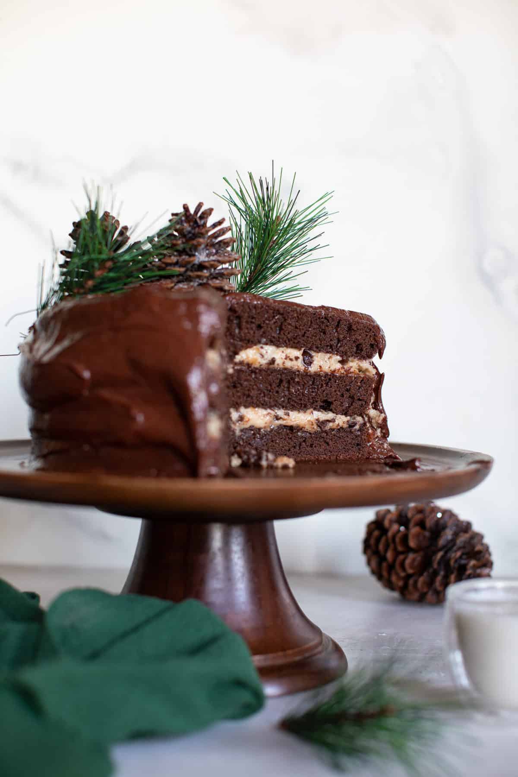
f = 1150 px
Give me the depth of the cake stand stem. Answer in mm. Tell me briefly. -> Estimated at 536 mm.
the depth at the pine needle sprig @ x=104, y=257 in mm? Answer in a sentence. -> Its depth is about 553 mm.
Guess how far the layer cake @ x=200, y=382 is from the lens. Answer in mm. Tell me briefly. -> Approximately 481 mm.
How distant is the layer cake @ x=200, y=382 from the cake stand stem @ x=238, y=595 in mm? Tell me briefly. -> roughly 114 mm
